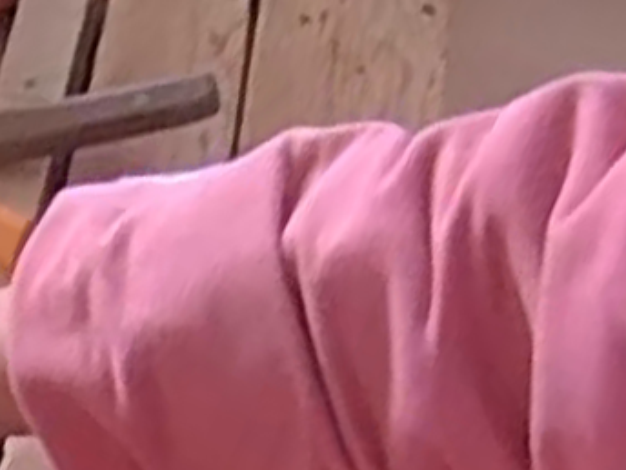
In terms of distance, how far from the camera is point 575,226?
33.1 centimetres

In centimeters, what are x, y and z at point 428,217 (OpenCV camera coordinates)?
(3.0, -0.4, 36.3)

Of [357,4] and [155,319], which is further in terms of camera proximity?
[357,4]

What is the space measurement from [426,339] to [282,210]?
0.06m

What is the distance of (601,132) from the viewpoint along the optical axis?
0.35 m

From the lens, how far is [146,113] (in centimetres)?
58.8

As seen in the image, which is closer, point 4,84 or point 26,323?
point 26,323

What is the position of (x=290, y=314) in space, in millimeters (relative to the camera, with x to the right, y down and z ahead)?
(-6, 21, 370)

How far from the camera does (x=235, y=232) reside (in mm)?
380

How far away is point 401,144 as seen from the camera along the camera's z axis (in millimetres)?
381

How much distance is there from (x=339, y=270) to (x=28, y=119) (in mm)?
273

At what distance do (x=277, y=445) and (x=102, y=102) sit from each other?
0.25 metres

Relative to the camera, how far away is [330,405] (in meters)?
0.38

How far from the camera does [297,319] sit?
369 mm

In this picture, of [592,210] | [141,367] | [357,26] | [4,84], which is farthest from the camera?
[357,26]

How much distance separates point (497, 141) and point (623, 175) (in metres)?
0.04

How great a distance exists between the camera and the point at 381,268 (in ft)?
1.16

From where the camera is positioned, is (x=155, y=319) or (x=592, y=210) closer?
(x=592, y=210)

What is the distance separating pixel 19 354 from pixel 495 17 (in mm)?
1508

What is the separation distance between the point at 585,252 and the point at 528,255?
2.8cm

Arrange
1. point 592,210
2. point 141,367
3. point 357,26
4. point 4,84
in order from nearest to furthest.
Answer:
1. point 592,210
2. point 141,367
3. point 4,84
4. point 357,26

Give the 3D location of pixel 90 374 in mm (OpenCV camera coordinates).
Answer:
(-62, 39, 380)

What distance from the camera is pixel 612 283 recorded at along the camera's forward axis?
318 millimetres
